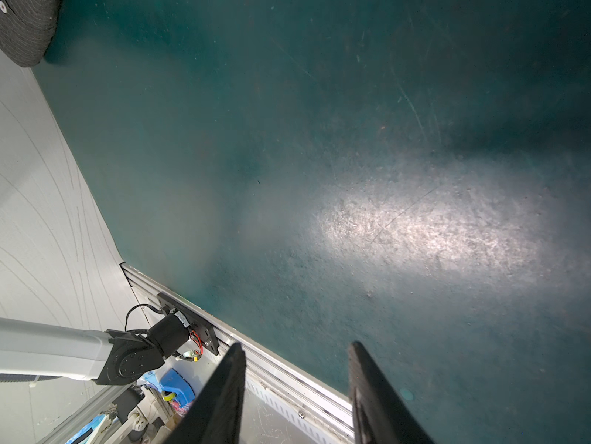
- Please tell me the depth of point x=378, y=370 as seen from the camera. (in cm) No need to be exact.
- 8 centimetres
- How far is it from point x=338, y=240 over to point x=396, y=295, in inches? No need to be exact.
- 2 inches
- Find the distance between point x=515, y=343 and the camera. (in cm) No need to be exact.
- 15 centimetres
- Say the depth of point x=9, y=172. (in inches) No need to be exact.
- 19 inches
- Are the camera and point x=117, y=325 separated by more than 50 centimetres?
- yes
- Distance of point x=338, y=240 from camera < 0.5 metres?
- yes
